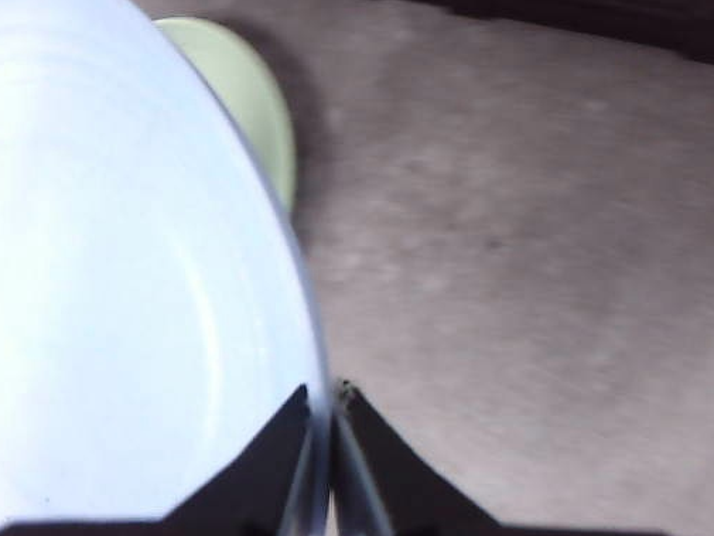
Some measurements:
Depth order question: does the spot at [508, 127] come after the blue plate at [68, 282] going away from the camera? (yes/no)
yes
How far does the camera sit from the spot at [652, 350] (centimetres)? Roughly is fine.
around 28 cm
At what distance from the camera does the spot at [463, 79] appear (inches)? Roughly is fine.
around 13 in
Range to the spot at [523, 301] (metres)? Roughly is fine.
around 0.31 m
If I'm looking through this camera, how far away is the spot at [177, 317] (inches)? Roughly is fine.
around 7 in
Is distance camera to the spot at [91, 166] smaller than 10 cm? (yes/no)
no
